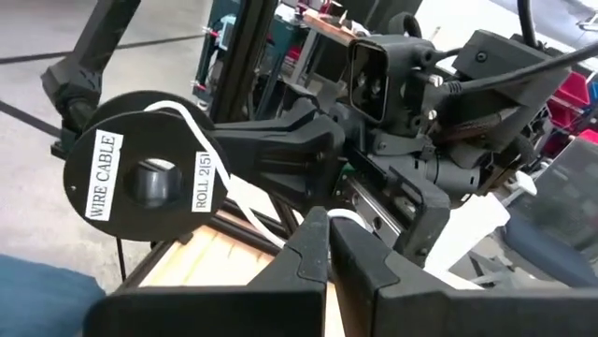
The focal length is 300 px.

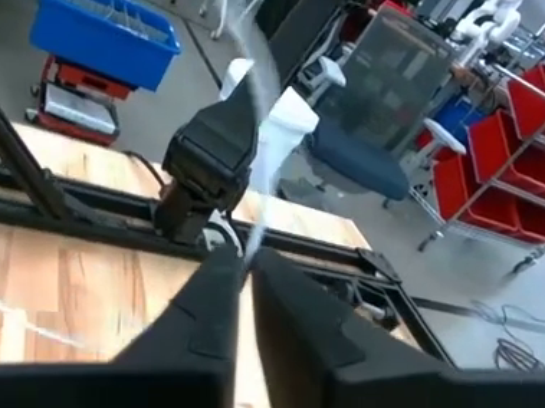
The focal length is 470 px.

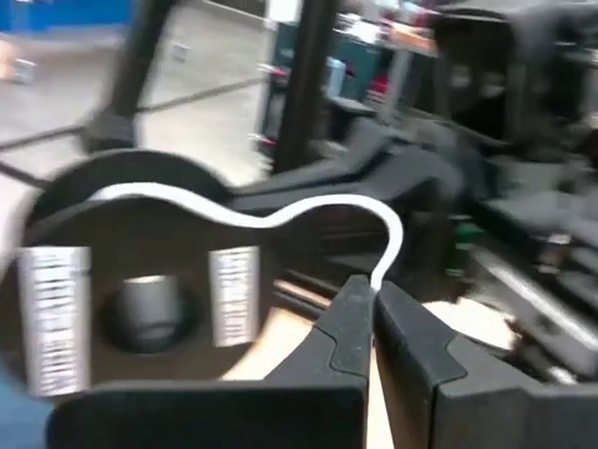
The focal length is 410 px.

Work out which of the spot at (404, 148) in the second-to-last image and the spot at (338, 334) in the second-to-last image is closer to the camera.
spot at (338, 334) in the second-to-last image

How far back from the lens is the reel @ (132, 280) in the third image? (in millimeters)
101

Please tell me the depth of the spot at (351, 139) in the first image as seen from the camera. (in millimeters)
181

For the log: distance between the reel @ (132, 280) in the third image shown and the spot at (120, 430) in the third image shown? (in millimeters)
69

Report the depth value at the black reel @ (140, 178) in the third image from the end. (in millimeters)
144

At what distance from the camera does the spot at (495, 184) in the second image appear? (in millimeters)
2924

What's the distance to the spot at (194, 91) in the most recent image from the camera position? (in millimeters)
3424

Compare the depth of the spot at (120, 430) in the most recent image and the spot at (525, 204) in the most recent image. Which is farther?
spot at (525, 204) in the most recent image

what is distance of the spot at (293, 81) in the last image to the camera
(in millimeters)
410

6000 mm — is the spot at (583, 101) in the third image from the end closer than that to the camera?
Yes.

